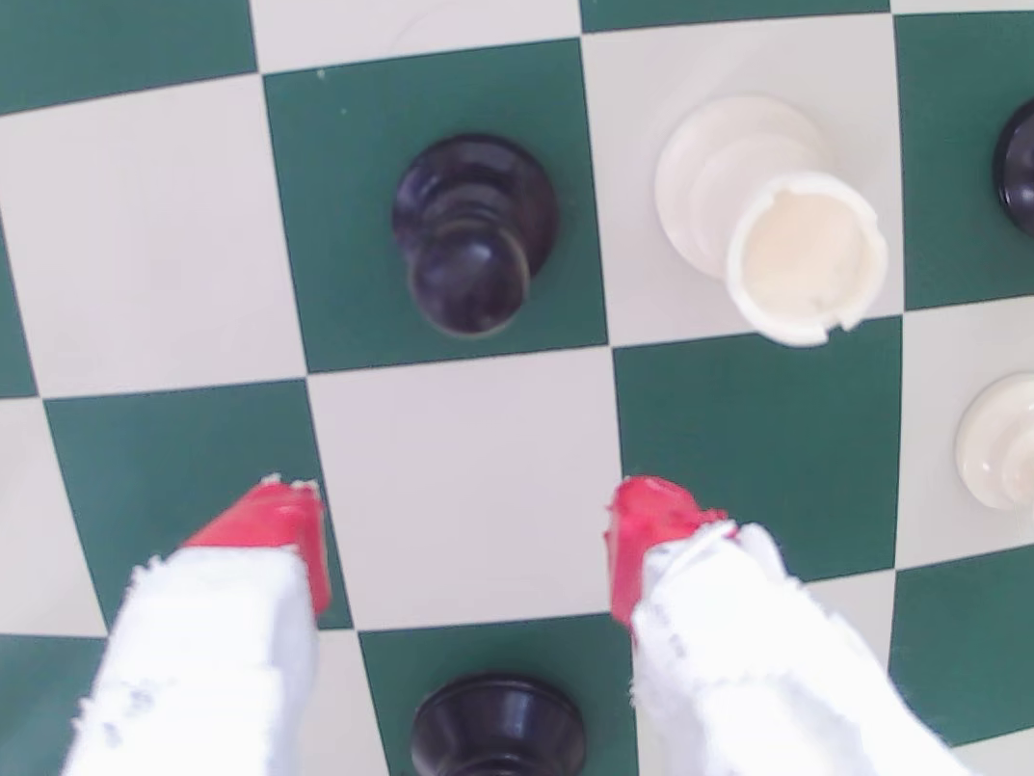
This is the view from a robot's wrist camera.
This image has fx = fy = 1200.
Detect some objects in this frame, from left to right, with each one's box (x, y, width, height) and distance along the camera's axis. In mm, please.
1. black chess pawn: [392, 134, 167, 202]; 118 mm
2. white chess pawn: [654, 95, 234, 251]; 117 mm

